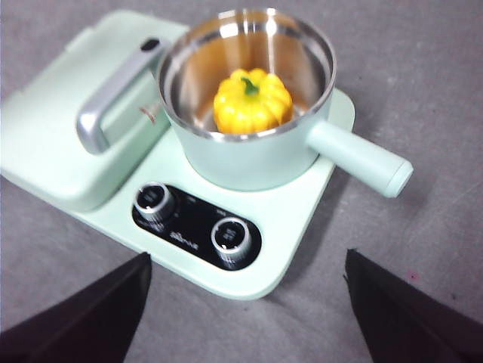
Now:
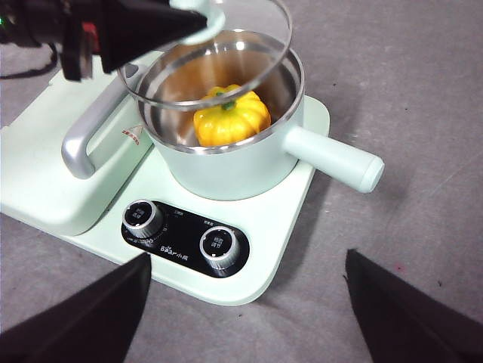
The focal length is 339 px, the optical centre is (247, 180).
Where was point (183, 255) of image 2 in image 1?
[193, 243]
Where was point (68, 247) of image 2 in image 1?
[75, 223]
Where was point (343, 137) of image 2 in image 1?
[366, 134]
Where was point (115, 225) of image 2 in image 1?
[125, 206]
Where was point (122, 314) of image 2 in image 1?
on the gripper
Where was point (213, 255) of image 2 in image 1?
[224, 246]
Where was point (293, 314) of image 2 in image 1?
[299, 313]
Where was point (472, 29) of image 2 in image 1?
out of view
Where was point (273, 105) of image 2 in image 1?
[298, 95]
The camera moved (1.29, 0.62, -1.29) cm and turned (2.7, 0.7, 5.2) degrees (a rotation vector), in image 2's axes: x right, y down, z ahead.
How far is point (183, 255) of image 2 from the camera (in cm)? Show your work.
Same point in image 1: (193, 243)
Lens distortion: small
Corrected for the turn = (193, 243) rotated by (-2.7, -0.7, -5.2) degrees = (195, 265)
Disparity in x = 195 - 183 = 12 px
Pixels from centre = 195 - 247 = -52 px
Depth = (focal length × move right - pixels from centre × move ahead) / disparity = (339 × 1.29 - (-52) × (-1.29)) / 12 = (437.31 - 67.08) / 12 = 370.23 / 12 = 30.9 cm
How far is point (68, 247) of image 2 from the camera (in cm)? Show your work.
Same point in image 1: (75, 223)
Lens distortion: small
Corrected for the turn = (75, 223) rotated by (-2.7, -0.7, -5.2) degrees = (74, 256)
Disparity in y = 256 - 247 = 9 px, too small to triangulate
Depth by eye ≈ 40.3 cm
